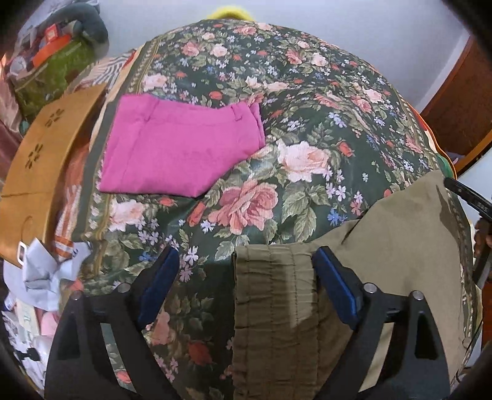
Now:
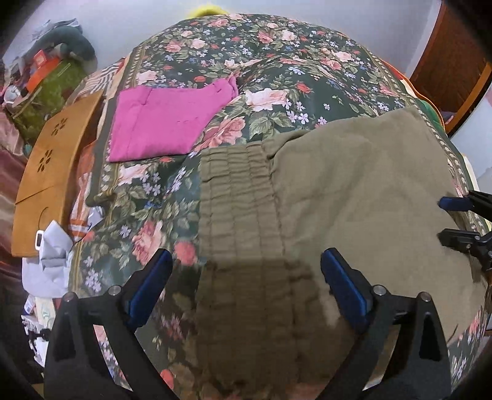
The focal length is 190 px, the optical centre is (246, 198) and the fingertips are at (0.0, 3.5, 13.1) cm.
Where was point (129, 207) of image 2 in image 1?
[122, 258]
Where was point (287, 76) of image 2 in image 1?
[327, 127]
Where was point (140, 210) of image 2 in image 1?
[135, 265]
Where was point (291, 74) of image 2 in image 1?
[332, 125]
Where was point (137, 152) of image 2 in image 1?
[134, 185]
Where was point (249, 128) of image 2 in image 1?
[282, 207]
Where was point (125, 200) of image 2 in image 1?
[117, 250]
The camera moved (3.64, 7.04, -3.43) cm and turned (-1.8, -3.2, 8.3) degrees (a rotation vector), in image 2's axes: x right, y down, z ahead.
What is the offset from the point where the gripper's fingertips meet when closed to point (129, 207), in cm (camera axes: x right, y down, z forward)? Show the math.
In image 1: (122, 258)
Lens distortion: too large to triangulate
Depth: about 22.1 cm
Right of the camera: about -15.8 cm
Down from the camera: about 1.3 cm
From the fingertips = (right, down, depth) - fingertips = (-15.8, 1.3, 22.1) - (0.0, 3.5, 13.1) = (-15.8, -2.2, 9.0) cm
Between the fingers? no
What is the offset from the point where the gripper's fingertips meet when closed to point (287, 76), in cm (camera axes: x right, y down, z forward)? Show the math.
In image 1: (327, 127)
Lens distortion: noticeable, but triangulation still works here
Without the rotation = (327, 127) rotated by (1.8, 3.2, -8.3) degrees = (329, 106)
Disparity in x = 329 - 287 = 42 px
Pixels from centre = 329 - 246 = 83 px
Depth = (focal length * move right - pixels from centre * move ahead) / disparity = (190 * 3.64 - 83 * (-3.43)) / 42 = (691.6 - (-284.69)) / 42 = 976.29 / 42 = 23.2 cm
Right of the camera: about 6.0 cm
Down from the camera: about -17.9 cm
From the fingertips = (right, down, depth) - fingertips = (6.0, -17.9, 23.2) - (0.0, 3.5, 13.1) = (6.0, -21.4, 10.1) cm
Between the fingers? no
